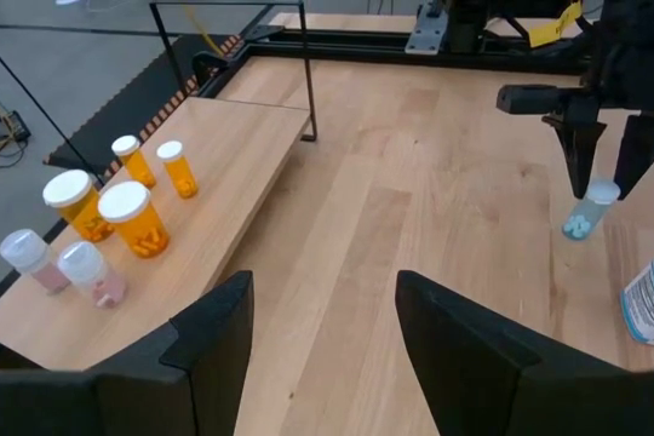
> In this photo, would you say the tiny pale blue medicine bottle at (603,191) is down or up from the white bottle at (646,296)? Answer in JSON.
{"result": "up"}
> Which lateral direction should the end effector move to get clear of the tiny pale blue medicine bottle at (603,191)? Answer in JSON.
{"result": "left"}
> in the photo, which way should the gripper shift sideways to get in line with the white bottle at (646,296)? Answer in JSON.
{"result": "right"}
